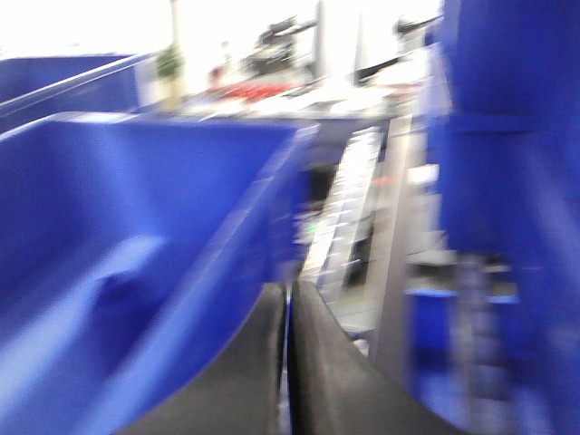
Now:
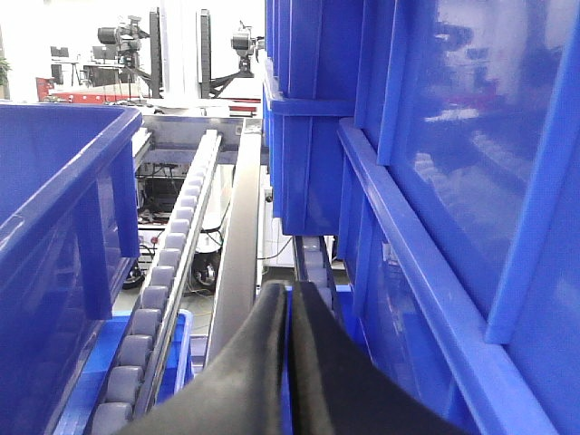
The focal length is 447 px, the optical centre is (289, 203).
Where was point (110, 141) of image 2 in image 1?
[291, 161]
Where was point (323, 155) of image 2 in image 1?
[499, 170]
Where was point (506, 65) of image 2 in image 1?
out of view
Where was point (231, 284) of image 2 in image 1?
[393, 297]
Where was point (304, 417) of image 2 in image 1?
on the gripper
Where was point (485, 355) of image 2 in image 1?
out of view
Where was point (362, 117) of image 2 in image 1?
[552, 134]
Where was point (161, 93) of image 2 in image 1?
[320, 83]
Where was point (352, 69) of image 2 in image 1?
[541, 78]
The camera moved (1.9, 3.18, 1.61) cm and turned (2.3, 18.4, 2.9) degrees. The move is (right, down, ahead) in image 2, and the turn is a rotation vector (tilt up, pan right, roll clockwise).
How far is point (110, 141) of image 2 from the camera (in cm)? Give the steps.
Match in image 1: (291, 161)
Lens distortion: small
With the camera's turn undone = (291, 161) rotated by (-2.3, -18.4, -2.9) degrees = (141, 181)
Shift in y = 181 - 141 = 40 px
Pixels from centre = 181 - 203 = -22 px
Depth = (focal length · move down - pixels from centre · move ahead) / shift = (447 · 3.18 - (-22) · 1.61) / 40 = (1421.46 - (-35.42)) / 40 = 1456.88 / 40 = 36.4 cm
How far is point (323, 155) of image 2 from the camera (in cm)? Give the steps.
Match in image 1: (499, 170)
Lens distortion: small
With the camera's turn undone = (499, 170) rotated by (-2.3, -18.4, -2.9) degrees = (341, 184)
Shift in y = 184 - 155 = 29 px
Pixels from centre = 184 - 203 = -19 px
Depth = (focal length · move down - pixels from centre · move ahead) / shift = (447 · 3.18 - (-19) · 1.61) / 29 = (1421.46 - (-30.59)) / 29 = 1452.05 / 29 = 50.1 cm
